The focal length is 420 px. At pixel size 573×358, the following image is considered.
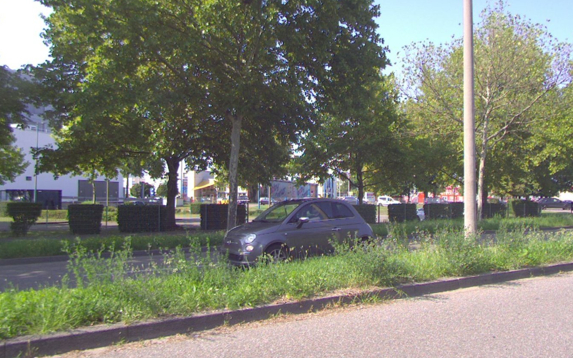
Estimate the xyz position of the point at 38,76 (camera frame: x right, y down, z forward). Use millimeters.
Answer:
(-11255, -4465, 18980)

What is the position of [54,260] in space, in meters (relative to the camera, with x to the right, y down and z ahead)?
(-5.80, 1.95, 10.35)

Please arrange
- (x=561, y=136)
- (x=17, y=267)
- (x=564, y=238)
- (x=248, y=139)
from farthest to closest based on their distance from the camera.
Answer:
(x=561, y=136)
(x=248, y=139)
(x=17, y=267)
(x=564, y=238)

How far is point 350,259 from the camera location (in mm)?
6045

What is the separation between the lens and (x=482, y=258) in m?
7.36

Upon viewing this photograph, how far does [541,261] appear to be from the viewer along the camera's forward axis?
804 cm

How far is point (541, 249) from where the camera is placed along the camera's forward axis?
28.3ft

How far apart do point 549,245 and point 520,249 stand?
1147mm

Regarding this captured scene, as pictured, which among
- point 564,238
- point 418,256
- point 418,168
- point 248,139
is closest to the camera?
point 418,256

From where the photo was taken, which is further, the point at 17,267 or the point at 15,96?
the point at 15,96

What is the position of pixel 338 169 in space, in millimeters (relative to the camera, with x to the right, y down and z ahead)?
(4245, -750, 34455)

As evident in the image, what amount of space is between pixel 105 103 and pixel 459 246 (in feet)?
35.7

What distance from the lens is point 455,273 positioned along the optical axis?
22.4ft

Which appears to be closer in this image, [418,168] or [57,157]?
[57,157]

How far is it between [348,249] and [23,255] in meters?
8.53

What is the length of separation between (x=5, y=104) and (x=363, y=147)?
809 inches

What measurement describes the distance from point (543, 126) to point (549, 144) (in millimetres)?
1462

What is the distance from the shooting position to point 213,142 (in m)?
20.3

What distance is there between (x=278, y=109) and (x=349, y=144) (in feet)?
30.5

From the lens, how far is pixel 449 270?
6.86m

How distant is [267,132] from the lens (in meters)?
23.9

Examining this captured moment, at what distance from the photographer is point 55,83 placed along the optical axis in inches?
748

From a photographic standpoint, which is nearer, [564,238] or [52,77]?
[564,238]
